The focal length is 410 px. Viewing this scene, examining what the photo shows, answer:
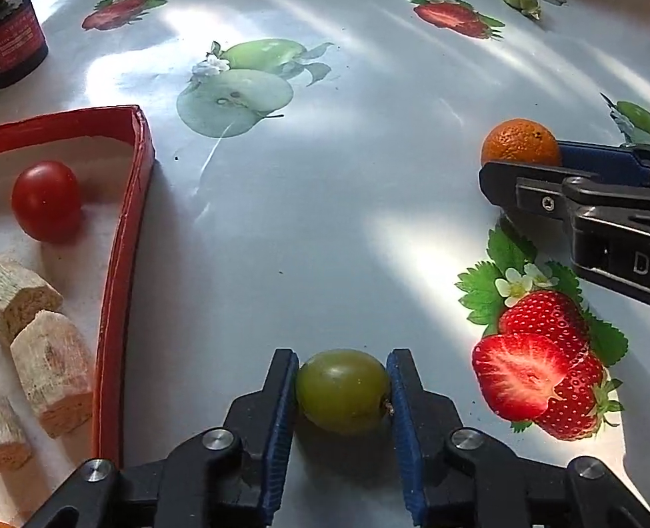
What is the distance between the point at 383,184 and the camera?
171 millimetres

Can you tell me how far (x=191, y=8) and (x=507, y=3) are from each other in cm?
27.4

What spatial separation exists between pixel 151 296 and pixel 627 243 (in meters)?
0.149

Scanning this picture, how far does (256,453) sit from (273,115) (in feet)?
0.521

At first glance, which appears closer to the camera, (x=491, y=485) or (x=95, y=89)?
(x=491, y=485)

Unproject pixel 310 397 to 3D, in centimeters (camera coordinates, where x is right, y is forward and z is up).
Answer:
(-0.4, 11.2, -3.8)

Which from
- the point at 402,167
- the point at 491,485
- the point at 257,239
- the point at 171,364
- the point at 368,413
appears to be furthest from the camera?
the point at 402,167

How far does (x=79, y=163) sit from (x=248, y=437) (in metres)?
0.151

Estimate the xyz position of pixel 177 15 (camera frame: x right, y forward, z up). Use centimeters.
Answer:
(-11.0, 24.9, 18.1)

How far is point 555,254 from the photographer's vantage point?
6.19 inches

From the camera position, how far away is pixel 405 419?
9.0cm

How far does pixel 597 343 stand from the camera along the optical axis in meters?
0.137

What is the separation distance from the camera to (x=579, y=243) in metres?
0.087

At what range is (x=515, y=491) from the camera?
0.061m

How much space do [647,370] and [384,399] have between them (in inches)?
4.78

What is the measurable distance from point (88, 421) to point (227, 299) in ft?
0.219

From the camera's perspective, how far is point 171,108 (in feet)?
0.632

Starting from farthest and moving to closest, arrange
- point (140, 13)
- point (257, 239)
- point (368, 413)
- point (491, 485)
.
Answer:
point (140, 13), point (257, 239), point (368, 413), point (491, 485)

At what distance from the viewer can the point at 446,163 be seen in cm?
17.9

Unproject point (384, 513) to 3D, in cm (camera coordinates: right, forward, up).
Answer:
(1.7, 10.8, -7.6)

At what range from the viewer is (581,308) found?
14.5cm

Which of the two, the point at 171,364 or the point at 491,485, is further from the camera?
the point at 171,364

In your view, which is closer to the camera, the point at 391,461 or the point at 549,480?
the point at 549,480
